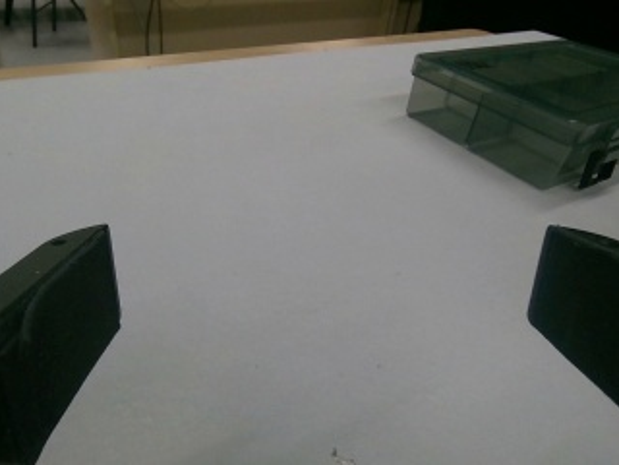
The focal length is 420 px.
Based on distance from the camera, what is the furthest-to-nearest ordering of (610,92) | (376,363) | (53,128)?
(610,92)
(53,128)
(376,363)

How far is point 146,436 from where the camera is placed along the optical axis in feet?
0.412

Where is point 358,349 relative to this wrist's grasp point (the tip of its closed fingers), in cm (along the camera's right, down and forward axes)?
(1.7, 4.3, 5.0)

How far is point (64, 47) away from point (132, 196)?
112.22 inches

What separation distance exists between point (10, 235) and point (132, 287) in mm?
71

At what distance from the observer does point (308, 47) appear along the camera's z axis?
1.845 ft

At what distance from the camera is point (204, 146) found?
0.274 m

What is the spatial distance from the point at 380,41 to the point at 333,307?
548mm

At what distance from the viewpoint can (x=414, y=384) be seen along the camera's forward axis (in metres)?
0.153

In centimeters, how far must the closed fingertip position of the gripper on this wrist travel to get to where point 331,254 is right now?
9.3

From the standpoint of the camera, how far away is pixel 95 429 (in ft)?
0.411

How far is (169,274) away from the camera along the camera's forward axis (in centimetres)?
18.0

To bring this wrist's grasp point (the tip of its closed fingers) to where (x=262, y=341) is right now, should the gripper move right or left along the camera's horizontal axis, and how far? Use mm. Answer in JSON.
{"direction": "left", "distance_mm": 20}

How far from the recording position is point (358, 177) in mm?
264

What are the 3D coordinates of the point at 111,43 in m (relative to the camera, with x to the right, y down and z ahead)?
(-0.678, -0.646, 1.384)

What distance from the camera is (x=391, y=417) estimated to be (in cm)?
14.2

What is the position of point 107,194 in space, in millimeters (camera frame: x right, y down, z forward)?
(-110, -20, 220)

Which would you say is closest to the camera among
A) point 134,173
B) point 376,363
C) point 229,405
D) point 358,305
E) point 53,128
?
point 229,405

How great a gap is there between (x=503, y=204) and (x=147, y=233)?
0.203m

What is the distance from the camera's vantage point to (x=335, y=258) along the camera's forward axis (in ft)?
0.663

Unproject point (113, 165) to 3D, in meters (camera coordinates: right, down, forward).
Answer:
(-0.118, -0.040, 0.244)

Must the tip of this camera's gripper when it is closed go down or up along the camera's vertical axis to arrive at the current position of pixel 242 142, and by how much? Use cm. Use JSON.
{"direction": "up", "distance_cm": 6.3}

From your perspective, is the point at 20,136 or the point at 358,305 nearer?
the point at 358,305

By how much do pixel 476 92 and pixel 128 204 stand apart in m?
0.234

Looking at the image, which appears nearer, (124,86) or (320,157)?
(320,157)

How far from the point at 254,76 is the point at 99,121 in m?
0.156

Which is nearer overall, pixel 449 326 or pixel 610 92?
pixel 449 326
